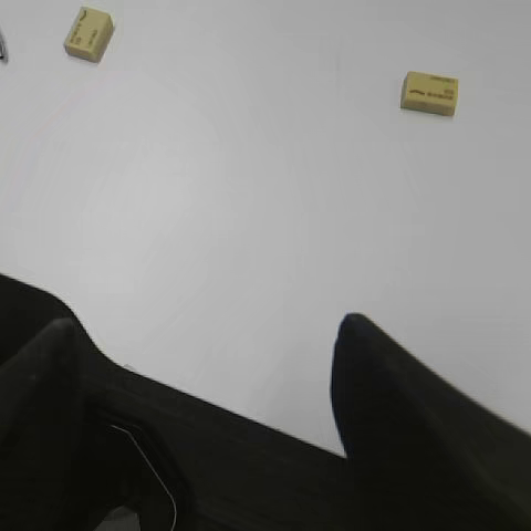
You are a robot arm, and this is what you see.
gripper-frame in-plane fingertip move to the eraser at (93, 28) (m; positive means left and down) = [0.07, -0.05]
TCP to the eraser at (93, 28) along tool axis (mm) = 290
